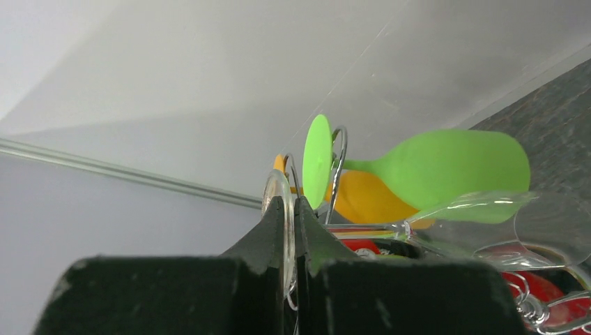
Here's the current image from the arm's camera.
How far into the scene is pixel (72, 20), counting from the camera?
0.431 m
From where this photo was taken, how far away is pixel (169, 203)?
0.868 m
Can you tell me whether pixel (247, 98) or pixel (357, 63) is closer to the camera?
pixel (357, 63)
